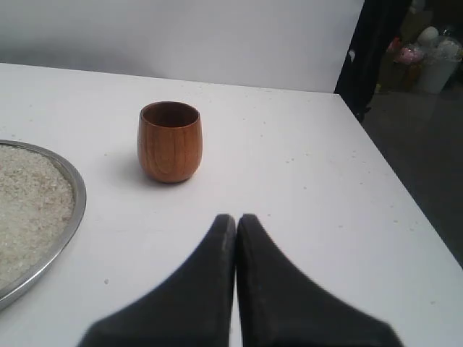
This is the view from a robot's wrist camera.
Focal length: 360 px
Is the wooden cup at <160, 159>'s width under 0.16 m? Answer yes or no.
Yes

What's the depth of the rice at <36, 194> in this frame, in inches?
13.9 in

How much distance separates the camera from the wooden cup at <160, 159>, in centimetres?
38.7 cm

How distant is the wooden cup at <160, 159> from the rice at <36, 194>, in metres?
0.124 m

